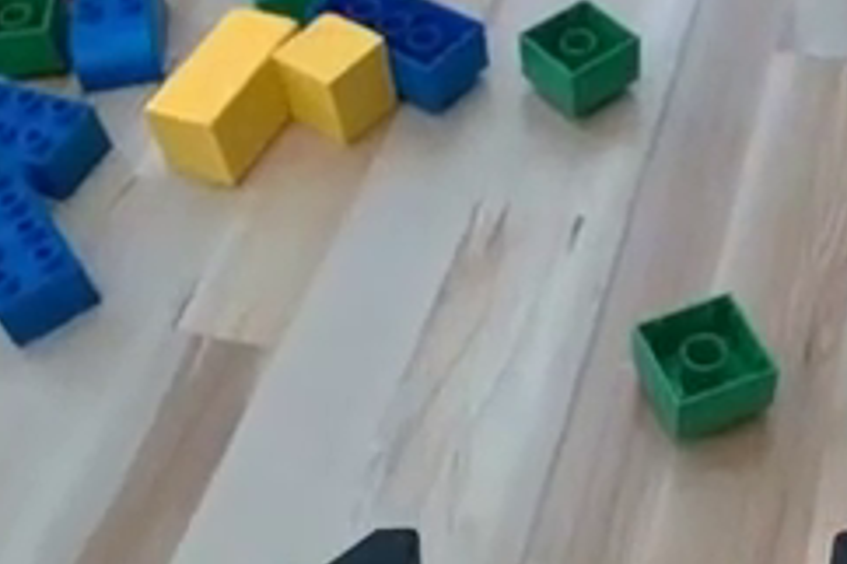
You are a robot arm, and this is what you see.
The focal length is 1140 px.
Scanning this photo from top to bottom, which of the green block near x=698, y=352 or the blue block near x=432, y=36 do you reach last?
the green block
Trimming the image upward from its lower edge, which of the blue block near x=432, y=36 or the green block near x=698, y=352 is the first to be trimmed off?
the green block
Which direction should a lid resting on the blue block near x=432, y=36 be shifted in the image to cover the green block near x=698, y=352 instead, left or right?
right
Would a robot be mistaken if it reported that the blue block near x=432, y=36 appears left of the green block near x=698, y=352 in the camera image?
no
